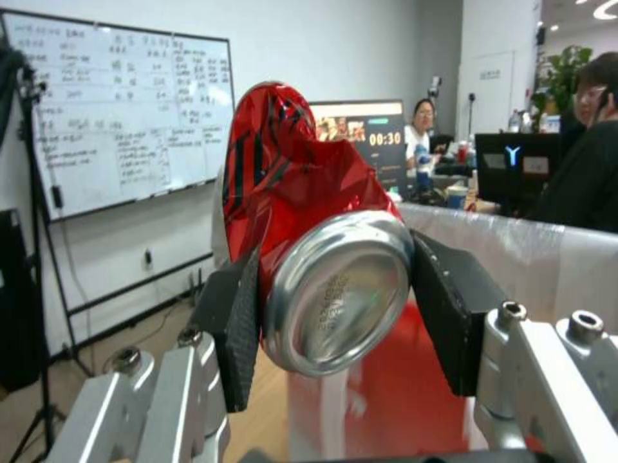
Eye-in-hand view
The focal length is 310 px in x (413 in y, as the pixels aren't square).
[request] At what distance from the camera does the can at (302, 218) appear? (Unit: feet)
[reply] 0.4 ft
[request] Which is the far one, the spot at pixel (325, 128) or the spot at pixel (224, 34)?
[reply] the spot at pixel (224, 34)
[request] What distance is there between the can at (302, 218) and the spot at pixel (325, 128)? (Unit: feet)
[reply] 4.3 ft
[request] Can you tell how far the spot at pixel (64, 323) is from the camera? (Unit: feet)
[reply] 6.9 ft
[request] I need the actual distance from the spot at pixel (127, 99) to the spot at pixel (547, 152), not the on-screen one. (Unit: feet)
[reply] 7.7 ft
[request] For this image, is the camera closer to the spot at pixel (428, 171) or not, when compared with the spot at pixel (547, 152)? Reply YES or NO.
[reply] NO
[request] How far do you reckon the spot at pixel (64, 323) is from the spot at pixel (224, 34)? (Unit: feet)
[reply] 6.6 ft
